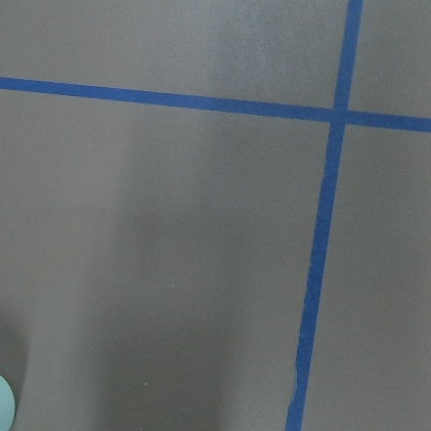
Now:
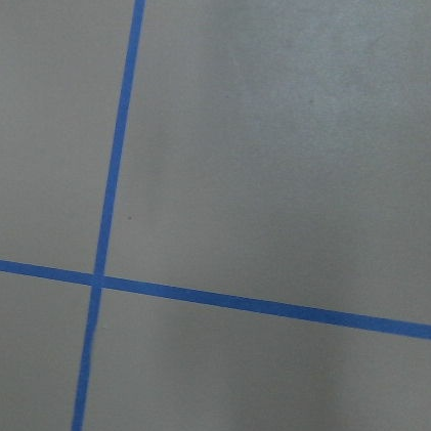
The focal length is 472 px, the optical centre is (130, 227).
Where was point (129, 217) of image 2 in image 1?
out of view
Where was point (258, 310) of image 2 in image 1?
[0, 87]
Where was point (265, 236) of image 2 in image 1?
[12, 21]
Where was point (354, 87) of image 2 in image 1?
out of view
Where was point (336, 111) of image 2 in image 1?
out of view
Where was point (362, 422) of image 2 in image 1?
[77, 177]
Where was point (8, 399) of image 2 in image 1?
out of view
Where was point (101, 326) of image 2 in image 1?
out of view
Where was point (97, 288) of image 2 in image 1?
out of view
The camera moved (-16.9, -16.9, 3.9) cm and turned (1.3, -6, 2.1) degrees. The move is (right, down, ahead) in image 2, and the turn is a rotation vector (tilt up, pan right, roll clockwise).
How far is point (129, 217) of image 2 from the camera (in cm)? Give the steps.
Match in image 1: out of view, so can't triangulate
Depth by eye: about 40.5 cm
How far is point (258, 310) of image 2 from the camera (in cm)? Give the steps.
Match in image 1: (0, 87)
Lens distortion: small
With the camera's turn undone = (0, 87) rotated by (-1.3, 6, -2.1) degrees = (48, 105)
Parallax in x = 48 - 258 = -210 px
Pixels from centre = 48 - 130 = -82 px
Depth = (focal length * move right - pixels from centre * move ahead) / parallax = (472 * (-16.9) - (-82) * 3.9) / (-210) = (-7976.8 - (-319.8)) / (-210) = -7657 / (-210) = 36.5 cm
